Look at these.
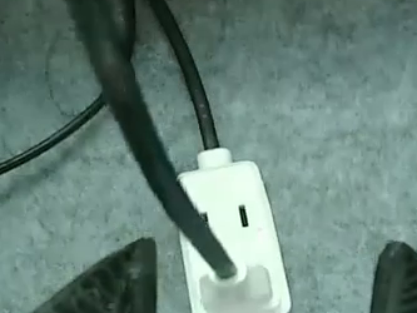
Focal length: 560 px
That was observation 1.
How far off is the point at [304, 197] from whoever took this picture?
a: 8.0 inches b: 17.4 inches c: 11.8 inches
a: 8.0 inches
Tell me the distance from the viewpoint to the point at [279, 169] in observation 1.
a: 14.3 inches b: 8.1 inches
b: 8.1 inches
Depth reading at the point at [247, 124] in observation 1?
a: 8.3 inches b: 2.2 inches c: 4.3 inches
a: 8.3 inches
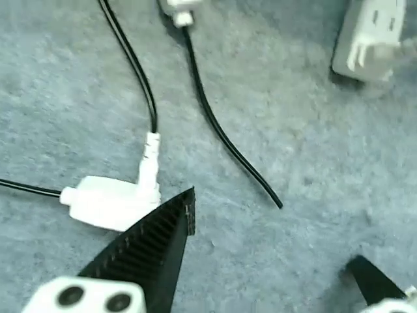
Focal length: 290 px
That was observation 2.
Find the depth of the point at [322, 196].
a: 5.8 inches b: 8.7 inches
b: 8.7 inches
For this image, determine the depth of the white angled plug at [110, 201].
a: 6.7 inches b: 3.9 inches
a: 6.7 inches
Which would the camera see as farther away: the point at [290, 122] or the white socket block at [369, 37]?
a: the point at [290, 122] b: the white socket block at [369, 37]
a: the point at [290, 122]
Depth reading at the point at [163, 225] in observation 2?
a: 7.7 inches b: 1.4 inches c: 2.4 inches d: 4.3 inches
d: 4.3 inches
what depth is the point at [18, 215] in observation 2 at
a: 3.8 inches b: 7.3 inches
b: 7.3 inches
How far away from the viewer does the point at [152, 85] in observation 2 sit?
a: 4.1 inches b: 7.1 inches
b: 7.1 inches
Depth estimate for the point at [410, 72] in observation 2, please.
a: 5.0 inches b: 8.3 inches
b: 8.3 inches
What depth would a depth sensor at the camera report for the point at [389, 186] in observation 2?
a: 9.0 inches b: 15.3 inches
a: 9.0 inches
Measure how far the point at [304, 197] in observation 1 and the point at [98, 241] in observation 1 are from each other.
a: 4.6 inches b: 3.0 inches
b: 3.0 inches
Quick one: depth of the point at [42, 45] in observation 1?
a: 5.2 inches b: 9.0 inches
b: 9.0 inches
